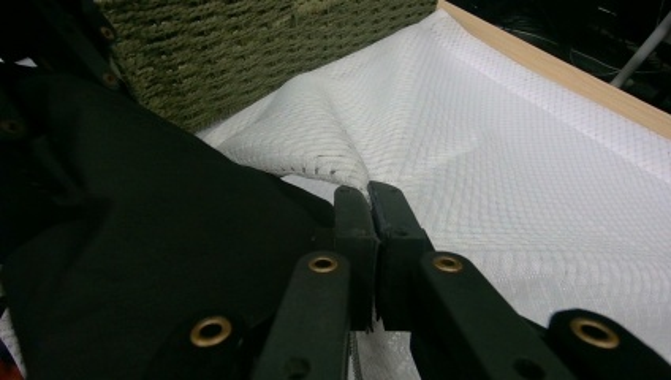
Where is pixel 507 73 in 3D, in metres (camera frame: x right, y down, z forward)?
(0.185, -0.125, 0.364)

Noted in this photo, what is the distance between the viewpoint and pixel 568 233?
0.831 ft

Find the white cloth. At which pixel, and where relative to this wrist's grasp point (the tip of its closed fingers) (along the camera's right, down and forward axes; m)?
[491,173], offset (0.122, -0.023, 0.173)

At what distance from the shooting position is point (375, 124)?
31.3 centimetres

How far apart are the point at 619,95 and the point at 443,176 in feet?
0.829

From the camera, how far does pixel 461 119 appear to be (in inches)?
12.75

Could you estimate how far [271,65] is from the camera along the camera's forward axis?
1.042 feet

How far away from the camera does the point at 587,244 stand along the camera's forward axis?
248 millimetres

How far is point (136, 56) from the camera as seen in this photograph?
9.23 inches

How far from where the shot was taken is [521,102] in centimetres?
34.3

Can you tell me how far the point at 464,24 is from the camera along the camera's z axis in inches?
17.58

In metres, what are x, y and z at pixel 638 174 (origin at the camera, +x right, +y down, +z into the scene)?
(0.260, -0.013, 0.291)

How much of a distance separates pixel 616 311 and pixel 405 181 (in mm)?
160

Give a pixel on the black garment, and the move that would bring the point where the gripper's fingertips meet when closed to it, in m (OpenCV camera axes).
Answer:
[159, 222], offset (-0.072, 0.003, 0.010)

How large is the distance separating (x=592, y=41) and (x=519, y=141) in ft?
5.508

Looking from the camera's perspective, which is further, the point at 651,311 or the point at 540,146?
the point at 540,146

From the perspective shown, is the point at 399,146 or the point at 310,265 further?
the point at 399,146

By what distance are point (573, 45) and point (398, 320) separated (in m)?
1.891

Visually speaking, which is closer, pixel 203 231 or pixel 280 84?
pixel 203 231
